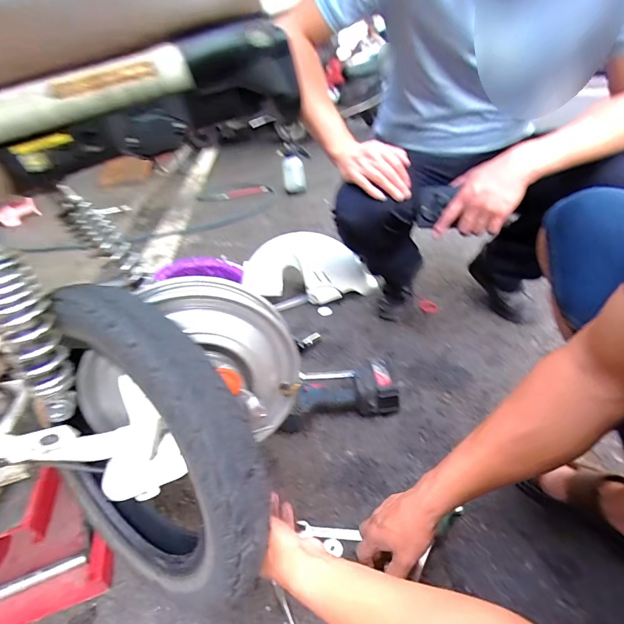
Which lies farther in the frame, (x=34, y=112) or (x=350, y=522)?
(x=350, y=522)

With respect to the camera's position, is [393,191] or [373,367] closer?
[393,191]

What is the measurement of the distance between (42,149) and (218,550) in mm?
352

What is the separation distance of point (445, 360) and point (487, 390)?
122 millimetres

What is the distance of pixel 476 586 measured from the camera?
1.670ft

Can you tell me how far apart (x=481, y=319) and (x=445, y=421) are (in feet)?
1.185

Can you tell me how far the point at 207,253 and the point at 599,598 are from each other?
165.8 centimetres

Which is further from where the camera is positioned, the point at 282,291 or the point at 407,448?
the point at 282,291

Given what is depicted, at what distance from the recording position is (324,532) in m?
0.584

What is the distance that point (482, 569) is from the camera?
0.524 meters

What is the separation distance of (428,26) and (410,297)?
0.629 meters

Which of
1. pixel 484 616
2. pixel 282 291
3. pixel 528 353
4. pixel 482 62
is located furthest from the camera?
pixel 282 291

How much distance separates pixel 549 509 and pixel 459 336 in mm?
448

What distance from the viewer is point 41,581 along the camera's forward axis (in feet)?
1.819

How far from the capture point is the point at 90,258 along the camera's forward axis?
0.462 metres

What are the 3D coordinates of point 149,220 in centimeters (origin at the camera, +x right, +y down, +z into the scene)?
(-88.5, -49.9, 202.6)

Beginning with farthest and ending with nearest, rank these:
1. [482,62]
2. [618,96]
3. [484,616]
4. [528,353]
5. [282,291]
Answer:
[282,291] → [528,353] → [482,62] → [618,96] → [484,616]

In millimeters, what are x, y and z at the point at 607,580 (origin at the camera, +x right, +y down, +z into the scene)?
(392, 356, 495)

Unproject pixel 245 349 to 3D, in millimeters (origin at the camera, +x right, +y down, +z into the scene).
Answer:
(-85, 48, 478)

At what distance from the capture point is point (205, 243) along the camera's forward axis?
68.37 inches

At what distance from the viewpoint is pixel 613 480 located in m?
0.514

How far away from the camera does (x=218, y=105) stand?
0.306 metres

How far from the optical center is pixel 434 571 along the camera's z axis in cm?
52.6
